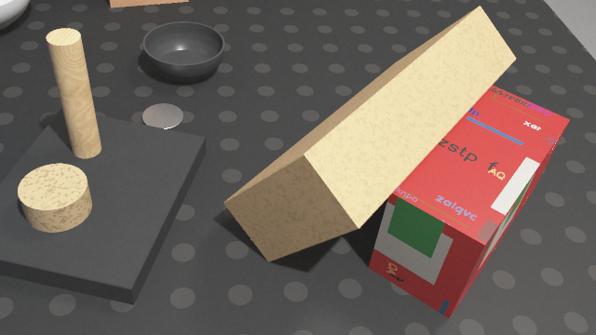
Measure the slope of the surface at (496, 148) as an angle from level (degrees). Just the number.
0
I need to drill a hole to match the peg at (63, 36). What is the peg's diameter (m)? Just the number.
0.015
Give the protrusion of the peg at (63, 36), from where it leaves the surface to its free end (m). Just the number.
0.070
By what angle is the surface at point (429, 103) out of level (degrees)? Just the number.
36
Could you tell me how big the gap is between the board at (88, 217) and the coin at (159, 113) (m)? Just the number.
0.010
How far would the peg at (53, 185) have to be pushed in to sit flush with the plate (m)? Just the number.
0.016
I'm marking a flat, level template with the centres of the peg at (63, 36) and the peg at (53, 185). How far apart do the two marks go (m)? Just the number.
0.043
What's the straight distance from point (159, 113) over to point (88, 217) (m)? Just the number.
0.098
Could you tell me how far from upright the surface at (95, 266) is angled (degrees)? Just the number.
90
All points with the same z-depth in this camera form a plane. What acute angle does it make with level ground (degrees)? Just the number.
47
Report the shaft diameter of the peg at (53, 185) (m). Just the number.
0.031
